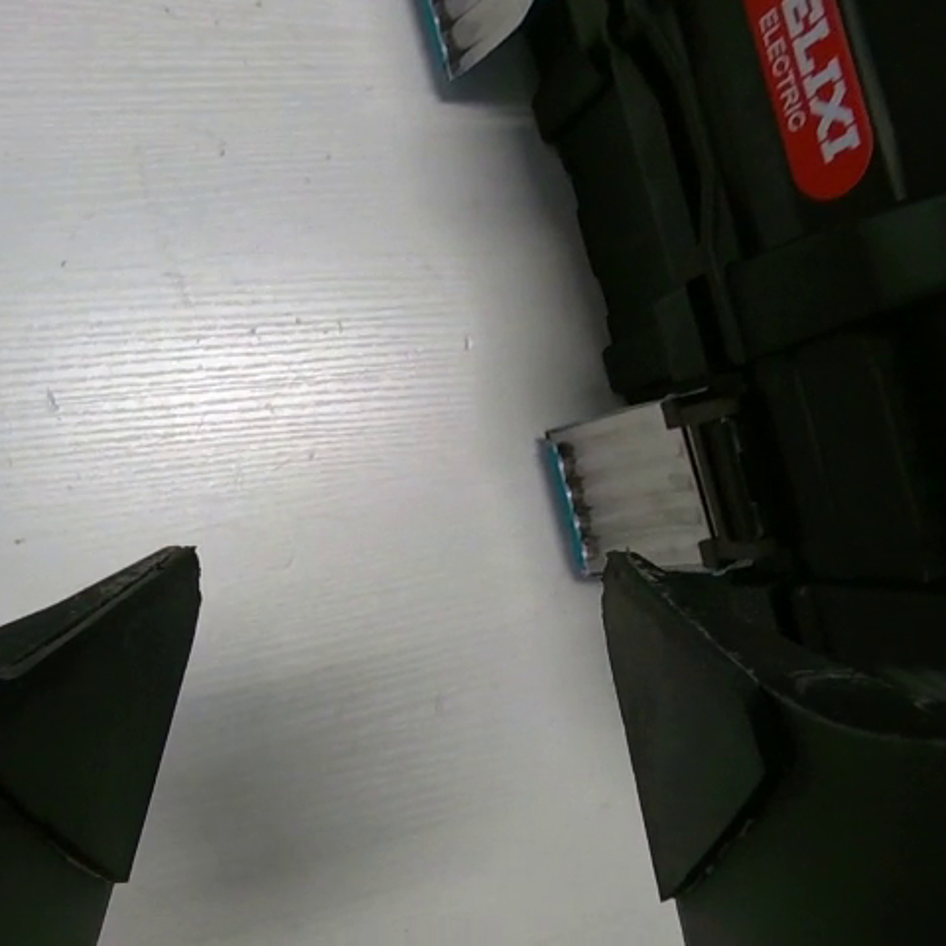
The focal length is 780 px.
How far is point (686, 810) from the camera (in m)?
0.100
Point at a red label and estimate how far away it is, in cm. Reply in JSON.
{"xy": [801, 38], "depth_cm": 21.0}
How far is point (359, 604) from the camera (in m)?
0.312
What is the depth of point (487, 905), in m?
0.319
